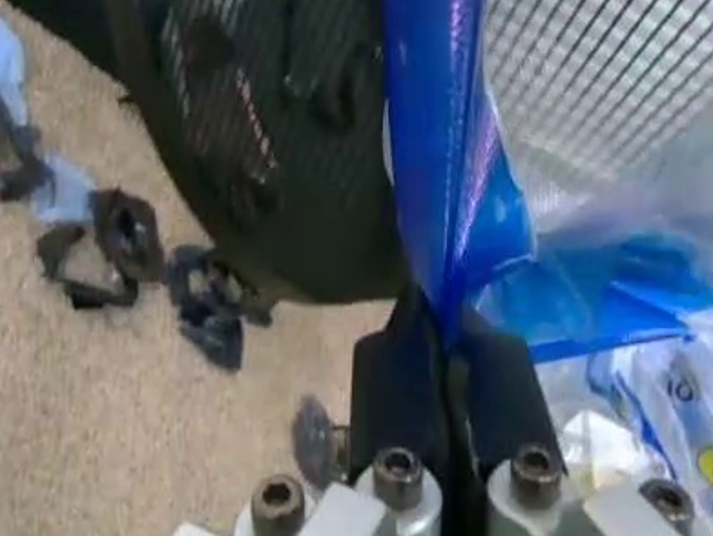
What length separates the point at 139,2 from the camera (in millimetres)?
183

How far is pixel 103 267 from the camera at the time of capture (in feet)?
1.36

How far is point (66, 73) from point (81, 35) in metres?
0.03

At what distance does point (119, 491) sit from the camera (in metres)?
0.36

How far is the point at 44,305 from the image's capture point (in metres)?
0.38

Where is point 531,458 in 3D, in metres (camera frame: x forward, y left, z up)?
(0.093, -0.028, -0.023)

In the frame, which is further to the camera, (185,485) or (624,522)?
(185,485)

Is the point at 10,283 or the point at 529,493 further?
the point at 10,283

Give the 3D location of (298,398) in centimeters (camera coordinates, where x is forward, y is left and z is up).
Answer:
(51.3, 5.0, -8.6)

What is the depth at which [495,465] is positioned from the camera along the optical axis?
0.311 feet

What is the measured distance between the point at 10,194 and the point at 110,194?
0.07m

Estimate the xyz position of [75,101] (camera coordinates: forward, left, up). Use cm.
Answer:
(46.2, 21.2, 9.4)

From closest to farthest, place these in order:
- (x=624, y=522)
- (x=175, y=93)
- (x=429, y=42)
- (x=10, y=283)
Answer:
(x=624, y=522)
(x=429, y=42)
(x=175, y=93)
(x=10, y=283)

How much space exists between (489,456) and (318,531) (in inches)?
1.33

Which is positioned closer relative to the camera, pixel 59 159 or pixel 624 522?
pixel 624 522

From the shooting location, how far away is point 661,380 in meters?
0.86

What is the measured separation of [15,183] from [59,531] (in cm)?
17.3

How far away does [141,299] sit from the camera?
43.0 centimetres

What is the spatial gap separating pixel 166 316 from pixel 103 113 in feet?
0.45

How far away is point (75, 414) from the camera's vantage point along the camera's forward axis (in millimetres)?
361

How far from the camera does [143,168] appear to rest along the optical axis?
48.7cm

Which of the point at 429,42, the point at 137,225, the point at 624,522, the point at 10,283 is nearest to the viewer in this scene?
the point at 624,522

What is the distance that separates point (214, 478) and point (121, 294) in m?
0.12
